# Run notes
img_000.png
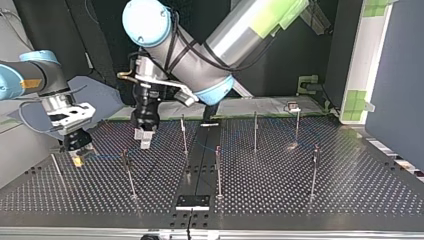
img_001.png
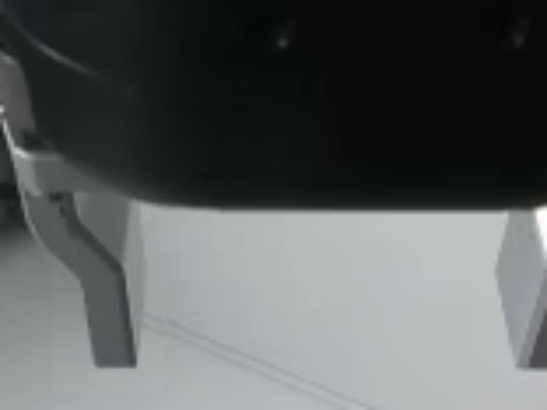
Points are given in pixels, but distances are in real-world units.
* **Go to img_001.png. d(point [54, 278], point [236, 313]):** 0.45 metres
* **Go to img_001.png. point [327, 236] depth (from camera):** 1.55 metres
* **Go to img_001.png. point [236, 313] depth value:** 1.71 metres
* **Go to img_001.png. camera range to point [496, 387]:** 1.48 metres
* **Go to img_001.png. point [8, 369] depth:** 1.72 metres
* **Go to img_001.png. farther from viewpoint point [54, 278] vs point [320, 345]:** point [54, 278]
